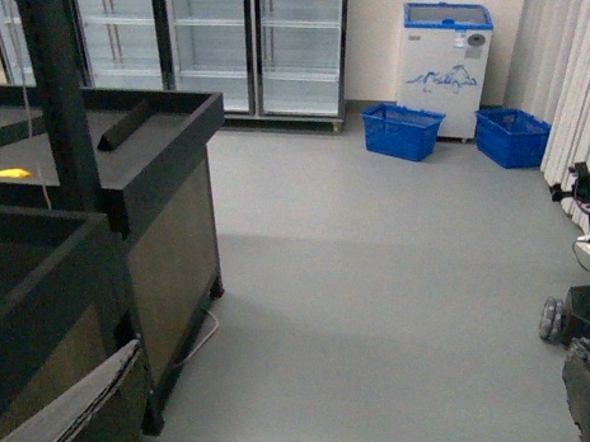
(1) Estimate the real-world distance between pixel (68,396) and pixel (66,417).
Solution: Pixel (68,396) and pixel (66,417) sit about 0.6 cm from each other.
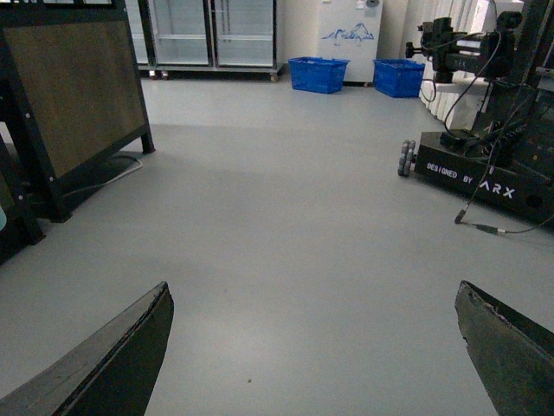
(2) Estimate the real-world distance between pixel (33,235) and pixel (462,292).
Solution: Pixel (33,235) and pixel (462,292) sit about 122.8 cm from each other.
